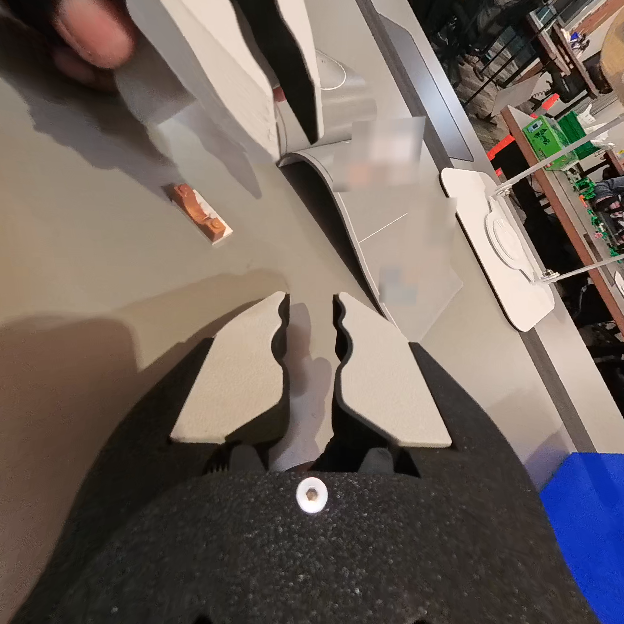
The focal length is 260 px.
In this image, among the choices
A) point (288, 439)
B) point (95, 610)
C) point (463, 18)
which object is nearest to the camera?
point (95, 610)

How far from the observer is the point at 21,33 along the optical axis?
137 millimetres

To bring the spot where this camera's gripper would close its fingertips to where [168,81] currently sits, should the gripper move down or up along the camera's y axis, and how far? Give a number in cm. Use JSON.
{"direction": "up", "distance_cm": 7.5}

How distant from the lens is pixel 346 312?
0.364 ft

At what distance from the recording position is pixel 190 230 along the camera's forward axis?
0.150 m

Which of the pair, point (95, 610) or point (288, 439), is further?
point (288, 439)

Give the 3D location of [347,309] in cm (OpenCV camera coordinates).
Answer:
(1.6, -0.1, 11.3)

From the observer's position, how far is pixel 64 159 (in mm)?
129

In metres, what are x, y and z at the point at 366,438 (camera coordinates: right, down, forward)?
(0.014, 0.033, 0.068)

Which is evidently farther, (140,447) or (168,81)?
(168,81)

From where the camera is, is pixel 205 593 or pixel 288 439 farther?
pixel 288 439

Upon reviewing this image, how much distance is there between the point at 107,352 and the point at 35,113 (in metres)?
0.125

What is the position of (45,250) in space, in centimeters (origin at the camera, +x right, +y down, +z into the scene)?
(-11.7, -2.7, 11.5)

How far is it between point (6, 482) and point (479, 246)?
0.410 m

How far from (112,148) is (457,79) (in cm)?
455.8

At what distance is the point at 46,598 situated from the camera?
41 mm

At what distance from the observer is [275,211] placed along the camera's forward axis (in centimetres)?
18.5

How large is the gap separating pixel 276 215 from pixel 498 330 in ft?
0.877

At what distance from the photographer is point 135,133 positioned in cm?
15.1

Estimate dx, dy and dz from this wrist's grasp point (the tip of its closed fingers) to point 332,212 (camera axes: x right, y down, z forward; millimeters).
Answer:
(17, -73, 70)

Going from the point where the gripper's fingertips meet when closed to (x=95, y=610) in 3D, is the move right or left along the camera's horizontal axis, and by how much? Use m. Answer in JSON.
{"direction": "left", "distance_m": 0.030}

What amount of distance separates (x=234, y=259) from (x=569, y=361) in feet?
1.494

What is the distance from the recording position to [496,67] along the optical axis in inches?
168.13

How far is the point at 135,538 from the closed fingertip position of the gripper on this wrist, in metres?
0.115

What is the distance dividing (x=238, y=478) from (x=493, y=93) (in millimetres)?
5873

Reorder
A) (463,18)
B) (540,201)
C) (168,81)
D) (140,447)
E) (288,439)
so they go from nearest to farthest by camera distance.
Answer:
(140,447)
(168,81)
(288,439)
(540,201)
(463,18)

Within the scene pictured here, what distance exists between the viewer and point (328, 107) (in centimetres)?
21.0
